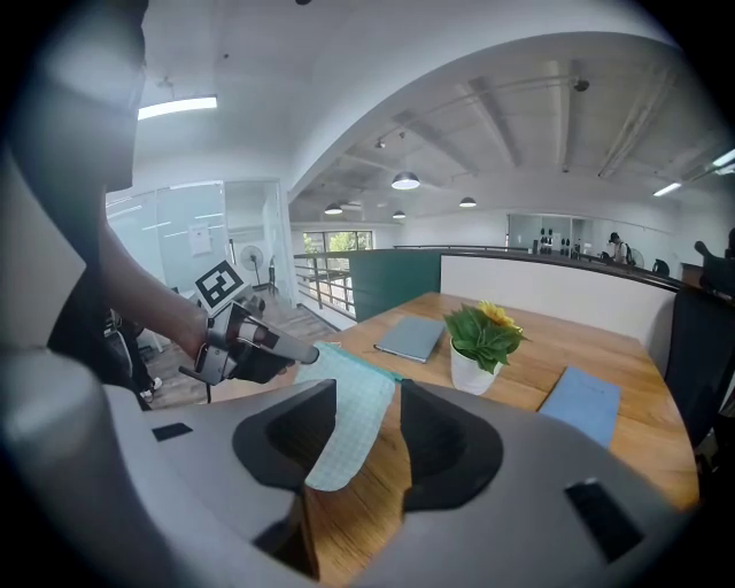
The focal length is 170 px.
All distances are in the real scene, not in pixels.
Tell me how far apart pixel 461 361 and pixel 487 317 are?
90 mm

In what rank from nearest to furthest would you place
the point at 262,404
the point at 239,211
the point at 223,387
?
the point at 262,404 < the point at 223,387 < the point at 239,211

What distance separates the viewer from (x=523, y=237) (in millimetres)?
3996

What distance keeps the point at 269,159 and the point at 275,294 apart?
9.073ft

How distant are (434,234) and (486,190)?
2125 millimetres

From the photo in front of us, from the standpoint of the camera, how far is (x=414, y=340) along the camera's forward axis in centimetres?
47.1

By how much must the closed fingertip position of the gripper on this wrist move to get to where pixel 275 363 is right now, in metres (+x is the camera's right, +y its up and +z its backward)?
(-0.121, -0.042, -0.106)

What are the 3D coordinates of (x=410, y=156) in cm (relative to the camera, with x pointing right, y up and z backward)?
(93.2, 308.0, -323.6)

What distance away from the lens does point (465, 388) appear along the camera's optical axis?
0.917 feet

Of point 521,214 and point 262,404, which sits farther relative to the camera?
point 521,214

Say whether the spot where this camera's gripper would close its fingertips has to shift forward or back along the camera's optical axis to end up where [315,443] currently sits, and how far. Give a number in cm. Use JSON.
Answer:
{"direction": "back", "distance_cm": 2.8}

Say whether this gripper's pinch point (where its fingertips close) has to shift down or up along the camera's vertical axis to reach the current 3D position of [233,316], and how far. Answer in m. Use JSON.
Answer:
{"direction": "up", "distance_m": 0.027}

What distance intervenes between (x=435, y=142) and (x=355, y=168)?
1.826 meters

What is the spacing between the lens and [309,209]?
435.3cm

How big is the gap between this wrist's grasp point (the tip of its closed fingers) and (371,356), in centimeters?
34.8

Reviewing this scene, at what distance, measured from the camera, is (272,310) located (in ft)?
9.960

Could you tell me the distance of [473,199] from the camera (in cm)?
420.8

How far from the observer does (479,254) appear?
696mm

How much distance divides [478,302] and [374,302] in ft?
2.239

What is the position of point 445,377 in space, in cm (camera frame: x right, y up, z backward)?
(16.5, -18.0, -33.9)

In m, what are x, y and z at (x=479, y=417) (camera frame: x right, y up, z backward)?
(0.046, -0.051, -0.056)

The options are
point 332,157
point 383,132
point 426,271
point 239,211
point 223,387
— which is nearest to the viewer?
point 223,387

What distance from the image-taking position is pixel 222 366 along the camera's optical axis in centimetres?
16.7

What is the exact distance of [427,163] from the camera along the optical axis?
3.510m

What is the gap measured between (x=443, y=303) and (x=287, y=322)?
243.5cm

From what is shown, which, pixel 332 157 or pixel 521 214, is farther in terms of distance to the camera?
pixel 521 214

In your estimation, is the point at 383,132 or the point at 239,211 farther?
the point at 239,211
